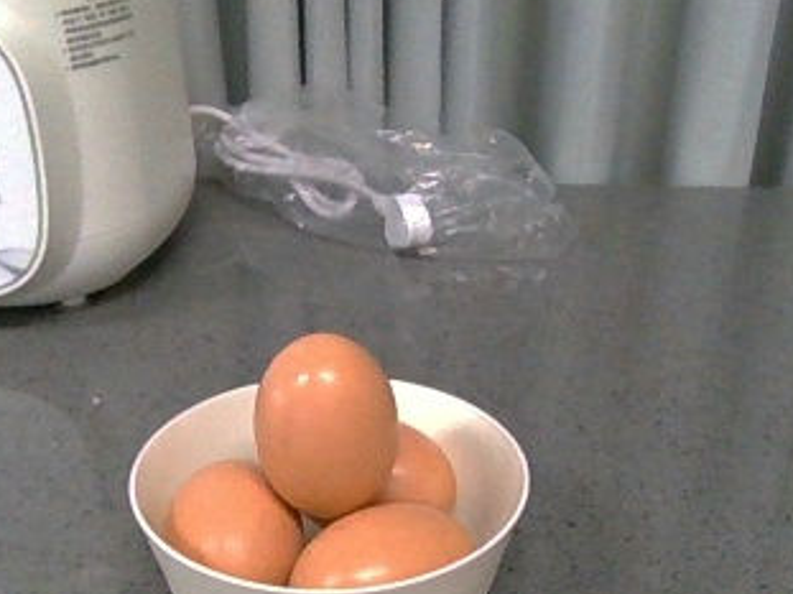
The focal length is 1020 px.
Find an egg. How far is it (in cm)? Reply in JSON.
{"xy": [322, 414], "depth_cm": 28.2}
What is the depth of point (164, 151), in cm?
53.3
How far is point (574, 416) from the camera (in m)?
0.430
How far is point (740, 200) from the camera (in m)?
0.679
